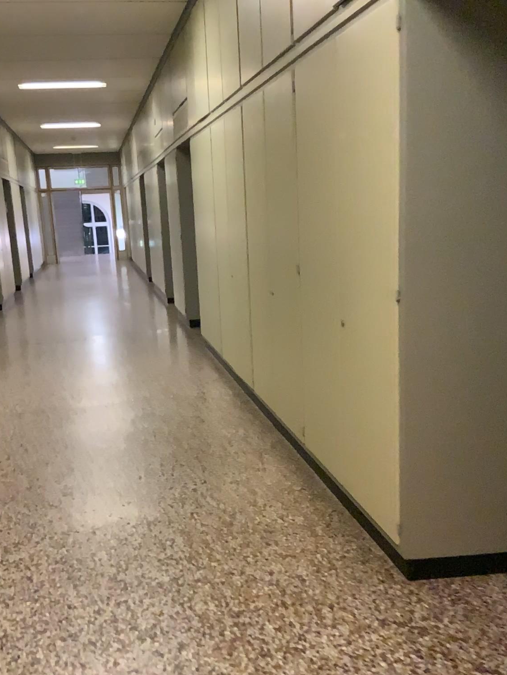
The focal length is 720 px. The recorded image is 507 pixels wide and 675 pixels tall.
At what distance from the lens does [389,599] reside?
2.73 metres

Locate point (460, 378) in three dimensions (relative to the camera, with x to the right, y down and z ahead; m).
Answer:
(0.77, 0.15, 2.69)

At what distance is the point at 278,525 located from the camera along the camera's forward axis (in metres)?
3.41

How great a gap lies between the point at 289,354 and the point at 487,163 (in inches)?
74.6

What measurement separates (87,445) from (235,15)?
2.96 meters

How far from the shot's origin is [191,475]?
4.07 meters

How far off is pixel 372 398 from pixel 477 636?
95 centimetres

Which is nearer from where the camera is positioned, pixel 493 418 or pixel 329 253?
pixel 493 418

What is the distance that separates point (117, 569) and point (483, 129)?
2269 mm

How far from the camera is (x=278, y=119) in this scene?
3.98m

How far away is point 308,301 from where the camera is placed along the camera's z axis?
373cm

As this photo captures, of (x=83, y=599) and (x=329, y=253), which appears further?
(x=329, y=253)

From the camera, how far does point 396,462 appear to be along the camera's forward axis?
274cm

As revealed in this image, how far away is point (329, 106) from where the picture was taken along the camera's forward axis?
3180 millimetres

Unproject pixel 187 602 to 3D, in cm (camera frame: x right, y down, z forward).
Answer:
(-26, 104, 277)

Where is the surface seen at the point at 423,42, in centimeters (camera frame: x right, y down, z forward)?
(57, -99, 246)

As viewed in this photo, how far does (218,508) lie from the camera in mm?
3615

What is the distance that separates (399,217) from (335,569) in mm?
1464

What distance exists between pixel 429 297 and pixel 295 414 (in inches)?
67.0

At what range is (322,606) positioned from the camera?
8.90ft
